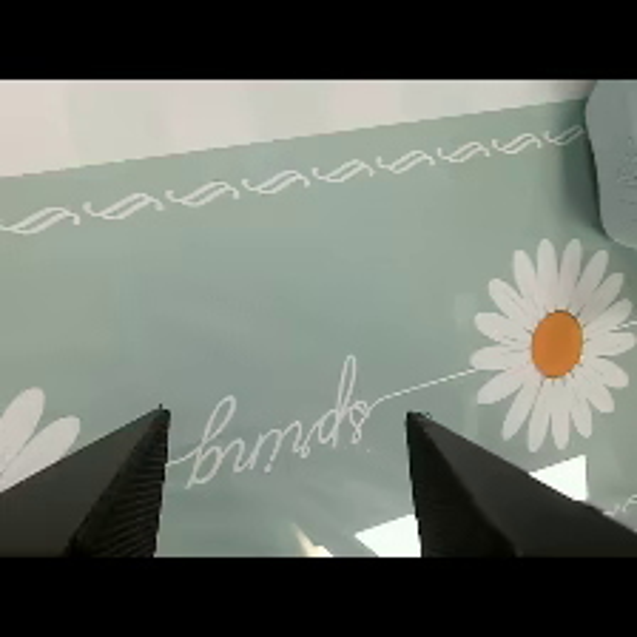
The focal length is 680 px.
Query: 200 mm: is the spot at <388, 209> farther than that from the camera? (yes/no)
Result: Yes.
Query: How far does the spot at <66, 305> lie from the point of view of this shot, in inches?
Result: 11.1 in.
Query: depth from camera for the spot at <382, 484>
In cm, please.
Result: 34.9 cm.
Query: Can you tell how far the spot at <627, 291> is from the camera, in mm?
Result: 399 mm.
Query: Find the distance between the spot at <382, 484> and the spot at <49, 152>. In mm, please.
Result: 220 mm.
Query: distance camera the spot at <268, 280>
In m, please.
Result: 0.315 m.
